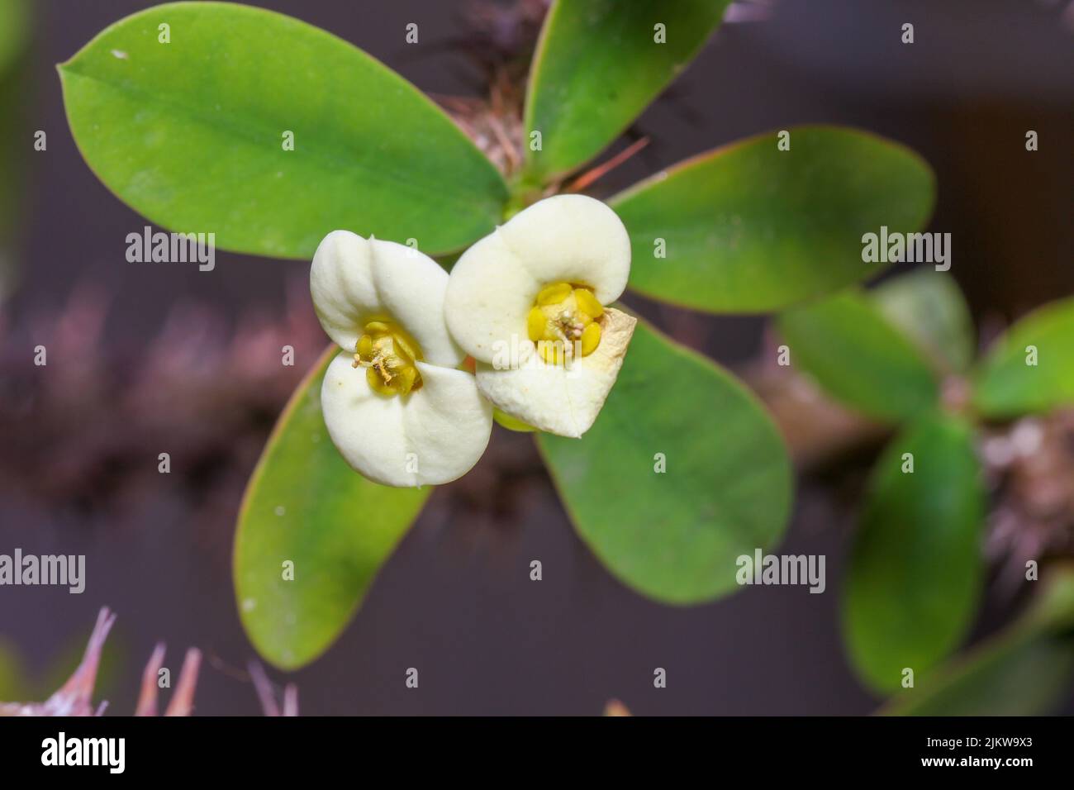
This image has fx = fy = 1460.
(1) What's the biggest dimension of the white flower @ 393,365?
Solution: 2 cm
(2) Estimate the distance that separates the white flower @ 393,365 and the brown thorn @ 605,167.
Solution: 3 cm
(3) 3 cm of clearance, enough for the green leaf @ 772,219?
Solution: yep
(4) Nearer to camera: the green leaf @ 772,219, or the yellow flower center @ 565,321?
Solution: the yellow flower center
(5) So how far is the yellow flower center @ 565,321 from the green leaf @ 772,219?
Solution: 4 cm
